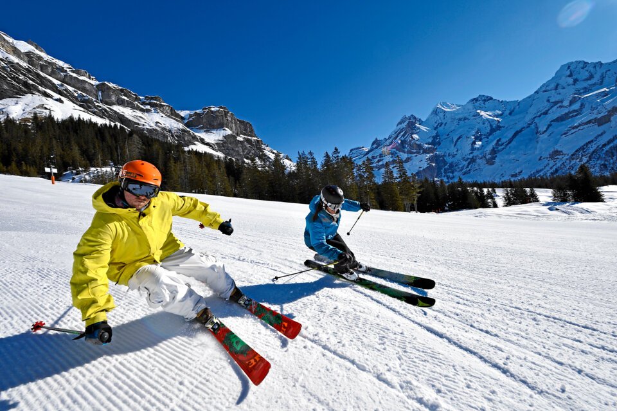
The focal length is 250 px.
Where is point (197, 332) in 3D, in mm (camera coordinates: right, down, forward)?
(-1050, 1205, 2371)

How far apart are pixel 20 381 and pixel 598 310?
17.0 feet

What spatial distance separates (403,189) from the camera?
144 feet

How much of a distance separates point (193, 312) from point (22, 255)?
4.26m

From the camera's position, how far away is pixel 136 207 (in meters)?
2.53

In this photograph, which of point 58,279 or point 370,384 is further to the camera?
point 58,279

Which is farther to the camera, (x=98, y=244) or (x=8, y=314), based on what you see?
(x=8, y=314)

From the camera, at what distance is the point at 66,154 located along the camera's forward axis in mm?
64000

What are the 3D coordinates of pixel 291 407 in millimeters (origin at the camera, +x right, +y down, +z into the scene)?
(-109, 1291, 1602)

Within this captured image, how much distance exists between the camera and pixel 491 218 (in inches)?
683

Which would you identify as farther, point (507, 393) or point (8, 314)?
point (8, 314)

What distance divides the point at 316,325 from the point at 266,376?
79 centimetres

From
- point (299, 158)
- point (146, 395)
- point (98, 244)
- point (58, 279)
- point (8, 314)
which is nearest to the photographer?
point (146, 395)

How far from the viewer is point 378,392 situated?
1734mm

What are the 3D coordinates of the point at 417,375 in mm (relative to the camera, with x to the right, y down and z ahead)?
(823, 1282, 1892)

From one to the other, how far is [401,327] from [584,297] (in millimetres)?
2434

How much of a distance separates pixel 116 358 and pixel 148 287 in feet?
1.87

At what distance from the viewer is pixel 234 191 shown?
196ft

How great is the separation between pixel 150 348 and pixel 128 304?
976 millimetres

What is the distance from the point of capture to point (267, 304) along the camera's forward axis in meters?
3.06

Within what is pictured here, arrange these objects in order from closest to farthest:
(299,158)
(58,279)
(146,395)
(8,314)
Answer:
(146,395)
(8,314)
(58,279)
(299,158)

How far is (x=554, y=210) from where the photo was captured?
19.8m

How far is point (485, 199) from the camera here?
64250 mm
